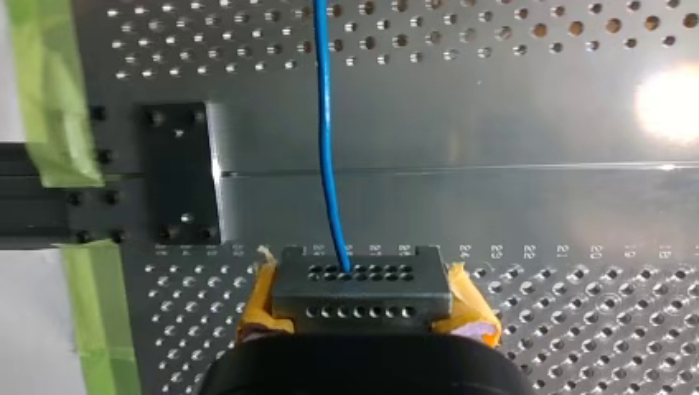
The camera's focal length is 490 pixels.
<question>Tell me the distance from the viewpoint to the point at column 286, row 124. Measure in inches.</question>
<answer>12.9 in</answer>
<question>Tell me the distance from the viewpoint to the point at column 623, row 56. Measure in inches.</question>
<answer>11.2 in</answer>
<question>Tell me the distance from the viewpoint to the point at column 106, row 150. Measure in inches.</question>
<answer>14.0 in</answer>
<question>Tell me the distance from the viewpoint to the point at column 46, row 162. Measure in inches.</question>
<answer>14.3 in</answer>
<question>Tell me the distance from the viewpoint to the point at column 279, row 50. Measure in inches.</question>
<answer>12.5 in</answer>
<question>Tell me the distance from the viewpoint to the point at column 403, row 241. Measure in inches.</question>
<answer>13.1 in</answer>
